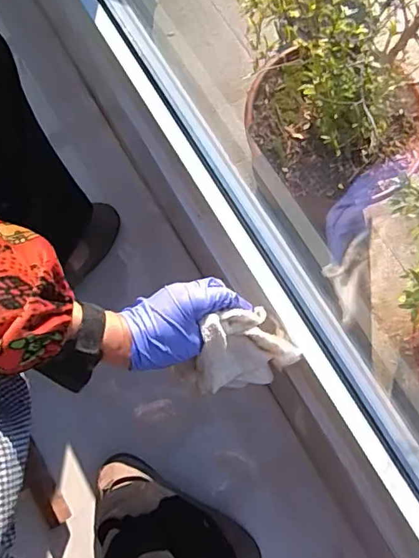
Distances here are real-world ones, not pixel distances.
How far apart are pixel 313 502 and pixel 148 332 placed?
84.0 centimetres

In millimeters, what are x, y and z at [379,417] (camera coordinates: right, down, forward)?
(184, 147, 532)

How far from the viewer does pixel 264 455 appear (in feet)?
4.079

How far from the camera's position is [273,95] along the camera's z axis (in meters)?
0.904

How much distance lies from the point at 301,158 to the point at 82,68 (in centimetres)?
45.3

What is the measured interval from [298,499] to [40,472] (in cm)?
62.0

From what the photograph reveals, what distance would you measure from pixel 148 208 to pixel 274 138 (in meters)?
0.273

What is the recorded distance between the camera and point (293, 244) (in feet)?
1.956

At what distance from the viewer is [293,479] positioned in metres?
1.160

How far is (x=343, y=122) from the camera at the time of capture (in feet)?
2.693

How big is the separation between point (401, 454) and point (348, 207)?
0.264 metres

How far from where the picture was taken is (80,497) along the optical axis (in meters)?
0.756

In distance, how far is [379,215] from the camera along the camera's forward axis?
1.103m

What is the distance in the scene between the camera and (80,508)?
74.9 centimetres

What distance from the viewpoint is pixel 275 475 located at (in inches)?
47.10

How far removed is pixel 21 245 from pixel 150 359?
0.153 metres

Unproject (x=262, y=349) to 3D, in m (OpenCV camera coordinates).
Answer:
(0.058, 0.072, 0.528)

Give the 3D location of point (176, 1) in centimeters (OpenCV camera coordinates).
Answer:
(-8.6, -74.5, 126.1)
